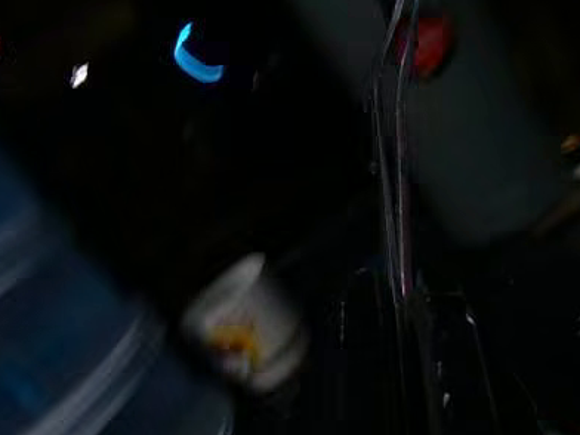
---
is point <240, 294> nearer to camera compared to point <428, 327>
No.
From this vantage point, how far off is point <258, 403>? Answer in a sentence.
Measured from the camera, point <258, 403> is 52.3 cm away.
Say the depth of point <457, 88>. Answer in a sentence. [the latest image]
From where the picture was taken, point <457, 88> is about 42.8 cm away.
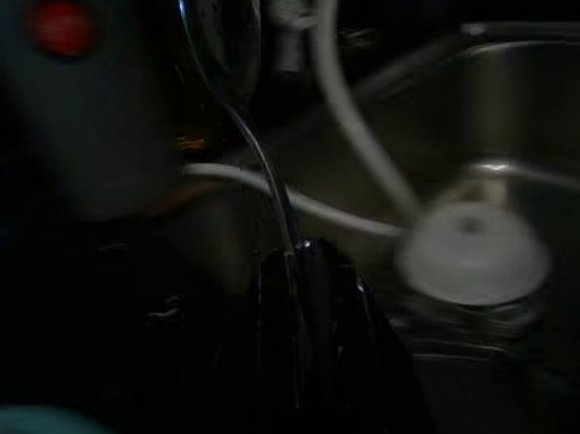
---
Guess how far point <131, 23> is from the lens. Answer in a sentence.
Point <131, 23> is at a depth of 33.8 cm.
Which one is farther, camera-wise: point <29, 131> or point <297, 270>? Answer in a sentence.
Comparing point <297, 270> and point <29, 131>, the more distant object is point <29, 131>.
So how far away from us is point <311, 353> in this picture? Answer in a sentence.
From the lens, point <311, 353> is about 7.6 cm away.
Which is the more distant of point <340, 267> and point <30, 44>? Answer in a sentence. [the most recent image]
Between point <340, 267> and point <30, 44>, the one lying at greater depth is point <30, 44>.
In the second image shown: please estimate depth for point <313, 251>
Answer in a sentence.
The picture puts point <313, 251> at a depth of 9.9 cm.
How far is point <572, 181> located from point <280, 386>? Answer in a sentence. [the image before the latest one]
Point <572, 181> and point <280, 386> sit about 30.0 cm from each other.
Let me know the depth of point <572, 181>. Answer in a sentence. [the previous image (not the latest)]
Point <572, 181> appears at a camera distance of 47.5 cm.
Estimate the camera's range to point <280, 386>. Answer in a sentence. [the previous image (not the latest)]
Looking through the camera, point <280, 386> is about 52.0 cm away.
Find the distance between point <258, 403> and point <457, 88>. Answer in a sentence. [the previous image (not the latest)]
Measured point to point, point <258, 403> and point <457, 88> are 30.8 cm apart.
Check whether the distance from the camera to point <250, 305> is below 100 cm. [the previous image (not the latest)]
Yes.
